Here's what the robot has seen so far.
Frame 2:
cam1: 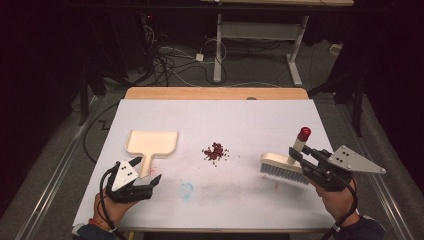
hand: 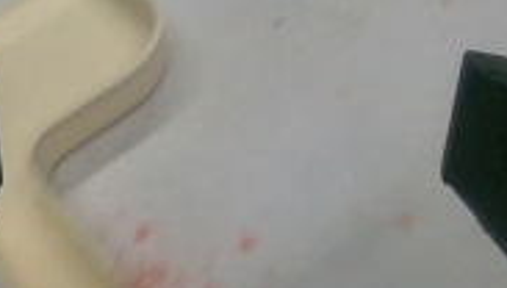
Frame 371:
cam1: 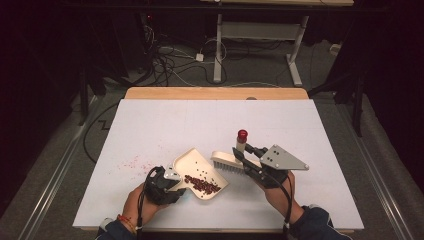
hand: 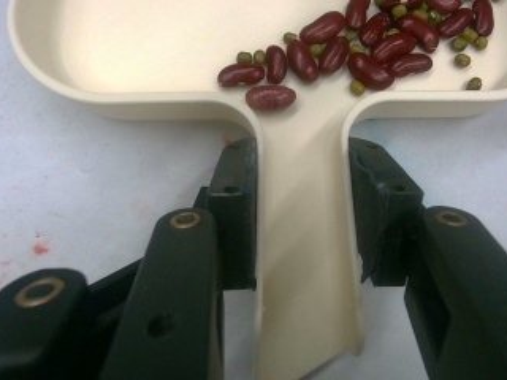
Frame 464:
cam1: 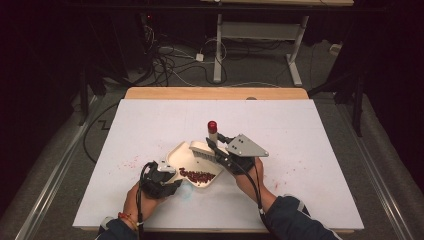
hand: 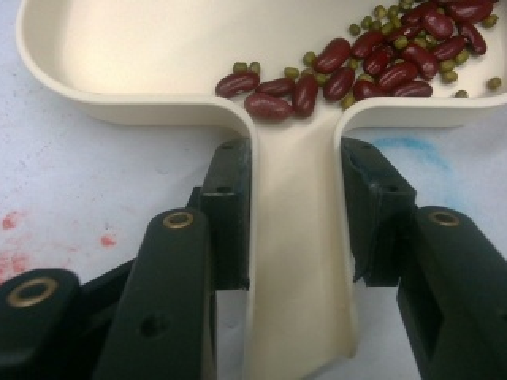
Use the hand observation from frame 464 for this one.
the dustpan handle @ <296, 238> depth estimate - 0.10 meters
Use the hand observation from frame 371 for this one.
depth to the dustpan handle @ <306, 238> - 0.10 meters
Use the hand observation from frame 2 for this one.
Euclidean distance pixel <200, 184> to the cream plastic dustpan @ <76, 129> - 0.05 meters
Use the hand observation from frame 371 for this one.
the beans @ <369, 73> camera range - 0.10 meters
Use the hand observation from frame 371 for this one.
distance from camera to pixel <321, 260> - 0.10 meters
